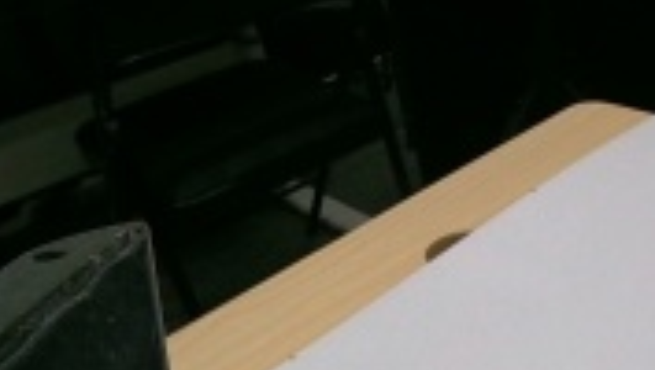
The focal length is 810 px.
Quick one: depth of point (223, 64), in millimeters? The depth of point (223, 64) is 1712 millimeters.
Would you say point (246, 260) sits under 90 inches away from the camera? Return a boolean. true
